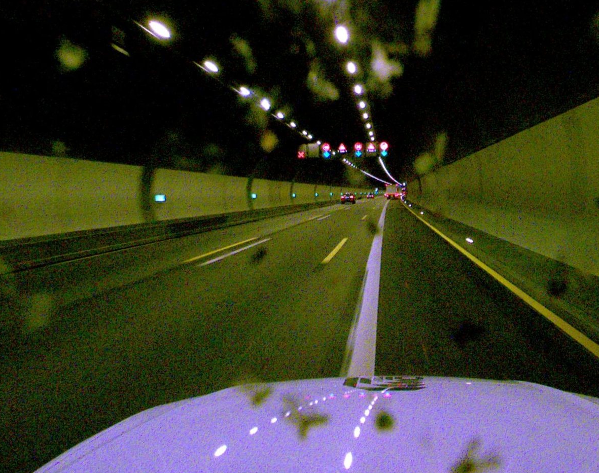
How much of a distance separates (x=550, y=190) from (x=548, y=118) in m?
1.67

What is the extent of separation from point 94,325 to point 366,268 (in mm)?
5140

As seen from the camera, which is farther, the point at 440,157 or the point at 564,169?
the point at 440,157

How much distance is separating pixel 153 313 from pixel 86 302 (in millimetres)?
1361

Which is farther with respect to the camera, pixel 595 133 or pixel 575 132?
pixel 575 132

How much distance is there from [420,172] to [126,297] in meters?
45.5

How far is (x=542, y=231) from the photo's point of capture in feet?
34.9

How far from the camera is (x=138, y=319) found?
6386 millimetres

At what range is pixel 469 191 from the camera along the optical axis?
69.3ft

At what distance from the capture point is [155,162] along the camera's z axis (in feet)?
94.2

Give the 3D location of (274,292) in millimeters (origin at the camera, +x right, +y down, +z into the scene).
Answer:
(-312, 819, 7780)

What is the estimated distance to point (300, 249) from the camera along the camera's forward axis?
44.5 ft

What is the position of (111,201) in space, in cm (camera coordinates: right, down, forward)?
(-865, -177, 2503)

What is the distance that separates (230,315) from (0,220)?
15069 millimetres

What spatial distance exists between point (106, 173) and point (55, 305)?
60.5 feet

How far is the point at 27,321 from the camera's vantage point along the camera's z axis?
21.2 feet

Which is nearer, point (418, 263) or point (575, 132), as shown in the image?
point (575, 132)

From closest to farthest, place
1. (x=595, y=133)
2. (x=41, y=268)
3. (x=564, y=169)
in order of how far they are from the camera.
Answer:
(x=595, y=133), (x=564, y=169), (x=41, y=268)

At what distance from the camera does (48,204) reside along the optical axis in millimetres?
20838

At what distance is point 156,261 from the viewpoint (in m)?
11.7

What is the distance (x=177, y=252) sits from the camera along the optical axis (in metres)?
13.6

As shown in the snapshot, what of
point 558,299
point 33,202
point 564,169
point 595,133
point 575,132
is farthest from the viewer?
point 33,202

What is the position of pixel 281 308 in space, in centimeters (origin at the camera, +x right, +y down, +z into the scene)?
(-17, 91, 665)
